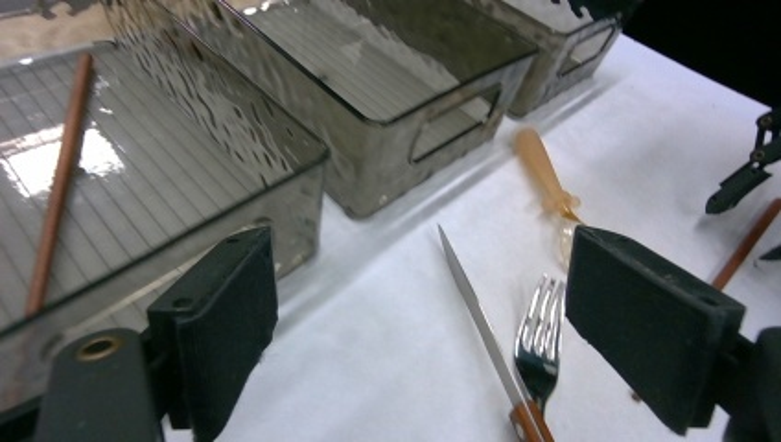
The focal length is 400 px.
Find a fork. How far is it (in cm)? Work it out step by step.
Pixel: (538, 337)
Opposite edges: (517, 340), (561, 345)
Span in the image = √((561 − 517)² + (345 − 340)²) = 44 px
Real span ≈ 2.5 cm
Distance = focal length × real span / span in the image = 400 × 2.5 / 44 = 22.7 cm
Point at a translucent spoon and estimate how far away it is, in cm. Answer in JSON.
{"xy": [560, 201], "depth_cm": 26.7}
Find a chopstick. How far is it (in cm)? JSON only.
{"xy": [72, 131], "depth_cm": 24.4}
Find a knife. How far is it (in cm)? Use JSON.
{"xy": [529, 417], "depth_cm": 16.9}
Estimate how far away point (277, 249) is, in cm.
18.5
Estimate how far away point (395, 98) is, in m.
0.33
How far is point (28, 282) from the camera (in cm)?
18.5
